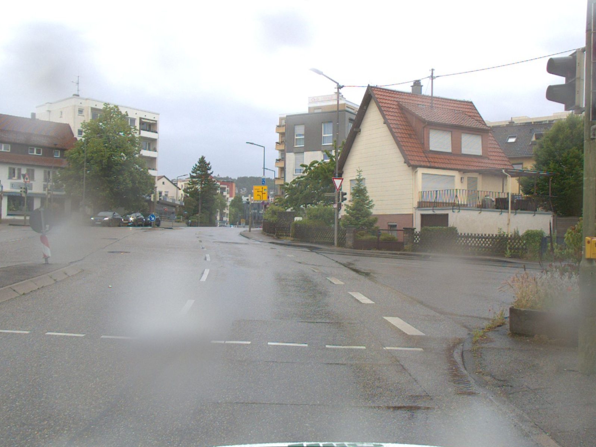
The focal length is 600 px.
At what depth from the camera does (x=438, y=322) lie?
9.28 meters

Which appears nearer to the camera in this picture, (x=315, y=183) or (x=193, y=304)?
(x=193, y=304)

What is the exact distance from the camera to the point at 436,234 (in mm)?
28341

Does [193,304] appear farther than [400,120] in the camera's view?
No

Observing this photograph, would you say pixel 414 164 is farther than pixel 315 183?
No

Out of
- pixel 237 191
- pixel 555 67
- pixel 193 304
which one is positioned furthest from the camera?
pixel 237 191

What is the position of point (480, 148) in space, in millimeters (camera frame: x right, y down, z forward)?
(10984, -4334, 36070)

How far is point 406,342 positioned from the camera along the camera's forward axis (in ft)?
25.3

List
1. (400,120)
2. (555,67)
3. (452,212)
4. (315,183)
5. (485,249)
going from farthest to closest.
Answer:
(315,183) → (400,120) → (452,212) → (485,249) → (555,67)

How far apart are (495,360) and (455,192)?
28.8 meters

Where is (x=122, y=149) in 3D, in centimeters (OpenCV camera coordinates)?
(-2093, -848, 7199)

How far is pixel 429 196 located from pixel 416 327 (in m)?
25.3

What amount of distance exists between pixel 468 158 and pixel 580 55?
99.4ft

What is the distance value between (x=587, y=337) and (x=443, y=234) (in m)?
22.6

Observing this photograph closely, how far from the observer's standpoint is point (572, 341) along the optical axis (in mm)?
6811

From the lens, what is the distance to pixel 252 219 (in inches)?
2469

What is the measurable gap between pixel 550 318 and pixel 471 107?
3433 cm

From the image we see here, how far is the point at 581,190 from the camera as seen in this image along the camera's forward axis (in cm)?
3910

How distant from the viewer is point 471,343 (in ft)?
24.5

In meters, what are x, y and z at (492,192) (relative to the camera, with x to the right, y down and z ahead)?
(11.67, -1.75, 36.00)

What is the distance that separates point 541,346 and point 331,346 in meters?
2.43

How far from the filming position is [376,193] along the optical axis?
118 ft

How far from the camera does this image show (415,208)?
33032 millimetres
